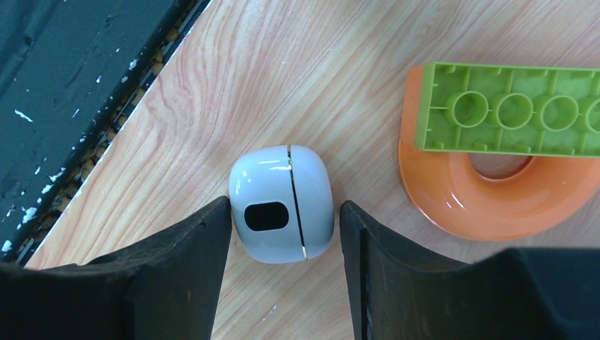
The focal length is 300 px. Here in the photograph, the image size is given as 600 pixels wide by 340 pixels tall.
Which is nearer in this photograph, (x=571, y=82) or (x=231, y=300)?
(x=571, y=82)

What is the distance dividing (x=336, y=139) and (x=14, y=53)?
0.15m

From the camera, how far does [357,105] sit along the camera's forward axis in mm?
140

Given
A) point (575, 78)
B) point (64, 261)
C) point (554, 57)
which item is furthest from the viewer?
point (64, 261)

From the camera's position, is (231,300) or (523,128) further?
(231,300)

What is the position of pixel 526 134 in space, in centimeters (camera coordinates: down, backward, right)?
(-1.3, -11.2, 8.5)

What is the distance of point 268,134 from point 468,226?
0.10m

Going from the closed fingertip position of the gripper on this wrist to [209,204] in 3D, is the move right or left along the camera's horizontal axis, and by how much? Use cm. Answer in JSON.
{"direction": "left", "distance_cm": 3.4}

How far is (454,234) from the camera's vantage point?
0.480ft

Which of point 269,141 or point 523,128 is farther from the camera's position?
point 269,141

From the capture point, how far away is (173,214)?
0.503 ft

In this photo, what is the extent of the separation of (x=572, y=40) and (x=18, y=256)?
11.50 inches

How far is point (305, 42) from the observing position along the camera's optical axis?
13.5cm

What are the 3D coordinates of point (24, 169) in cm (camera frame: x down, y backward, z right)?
(0.1, -14.9, -13.5)

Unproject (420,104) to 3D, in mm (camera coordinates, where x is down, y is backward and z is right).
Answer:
(-24, -114, 47)

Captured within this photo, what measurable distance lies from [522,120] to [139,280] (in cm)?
13.1

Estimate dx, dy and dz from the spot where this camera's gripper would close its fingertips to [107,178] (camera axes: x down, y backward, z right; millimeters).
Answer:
(-13, 0, -88)

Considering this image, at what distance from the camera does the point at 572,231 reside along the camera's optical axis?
0.499 feet

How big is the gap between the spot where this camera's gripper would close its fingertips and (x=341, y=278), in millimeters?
51

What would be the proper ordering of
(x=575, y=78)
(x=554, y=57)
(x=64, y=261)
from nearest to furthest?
(x=575, y=78)
(x=554, y=57)
(x=64, y=261)

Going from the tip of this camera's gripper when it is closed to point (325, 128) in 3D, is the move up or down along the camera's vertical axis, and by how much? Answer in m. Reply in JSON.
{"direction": "up", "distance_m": 0.037}

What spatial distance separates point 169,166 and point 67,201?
59mm

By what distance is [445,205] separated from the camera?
13.4 cm

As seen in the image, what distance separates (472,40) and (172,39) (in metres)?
0.14

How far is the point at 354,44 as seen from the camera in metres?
0.13

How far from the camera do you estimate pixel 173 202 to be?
0.499 ft

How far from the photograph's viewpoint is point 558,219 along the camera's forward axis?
13.8cm
